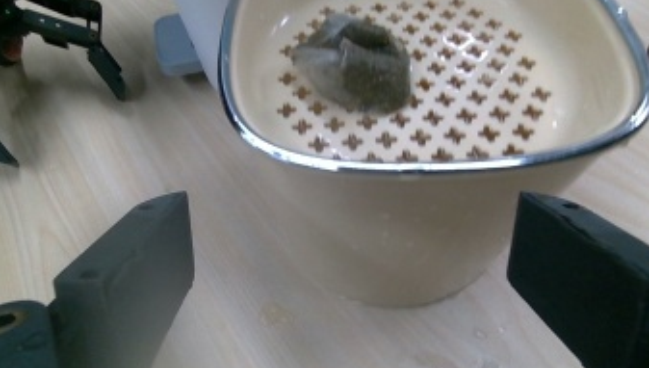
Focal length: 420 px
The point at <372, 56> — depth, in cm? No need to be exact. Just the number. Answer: 16
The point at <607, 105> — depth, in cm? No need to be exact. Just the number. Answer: 14
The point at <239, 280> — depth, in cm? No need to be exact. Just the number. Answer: 24
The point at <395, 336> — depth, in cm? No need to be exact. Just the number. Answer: 22
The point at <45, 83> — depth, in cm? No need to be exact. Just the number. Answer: 34
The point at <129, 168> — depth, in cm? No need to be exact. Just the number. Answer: 29
